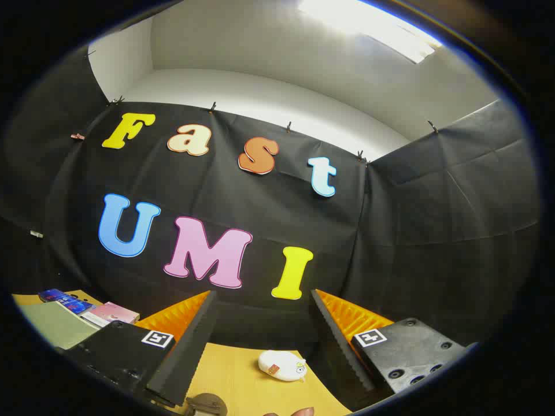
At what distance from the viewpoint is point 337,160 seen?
3.649 feet

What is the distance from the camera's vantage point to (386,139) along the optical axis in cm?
181.8

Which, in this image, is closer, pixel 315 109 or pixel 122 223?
pixel 122 223

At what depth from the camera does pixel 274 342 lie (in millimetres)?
699

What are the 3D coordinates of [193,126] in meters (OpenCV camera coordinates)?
(-0.467, -0.543, 0.915)

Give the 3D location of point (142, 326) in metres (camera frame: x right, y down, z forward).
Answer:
(-0.075, 0.076, 0.065)

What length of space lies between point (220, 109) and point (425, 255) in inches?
59.32

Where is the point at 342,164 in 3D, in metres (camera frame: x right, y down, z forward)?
(0.408, -0.311, 1.114)

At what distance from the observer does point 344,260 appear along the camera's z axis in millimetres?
923

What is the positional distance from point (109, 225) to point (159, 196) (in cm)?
31.9

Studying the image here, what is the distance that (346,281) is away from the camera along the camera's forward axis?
0.880 m

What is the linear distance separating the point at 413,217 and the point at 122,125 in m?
1.762

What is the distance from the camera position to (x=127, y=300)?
565 millimetres

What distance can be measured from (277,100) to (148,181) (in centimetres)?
140.6

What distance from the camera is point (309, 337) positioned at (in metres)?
0.753

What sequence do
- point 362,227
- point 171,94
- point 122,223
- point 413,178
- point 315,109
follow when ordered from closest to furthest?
1. point 122,223
2. point 413,178
3. point 362,227
4. point 171,94
5. point 315,109

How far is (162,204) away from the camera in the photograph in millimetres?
753

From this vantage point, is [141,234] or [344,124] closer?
[141,234]

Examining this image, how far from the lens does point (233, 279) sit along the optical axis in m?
0.751

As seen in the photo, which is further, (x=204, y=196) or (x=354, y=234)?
(x=354, y=234)

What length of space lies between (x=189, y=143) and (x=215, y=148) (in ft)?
0.526

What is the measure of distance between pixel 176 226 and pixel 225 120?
0.743 metres

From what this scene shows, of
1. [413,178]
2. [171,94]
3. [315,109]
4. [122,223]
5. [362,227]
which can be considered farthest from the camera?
[315,109]
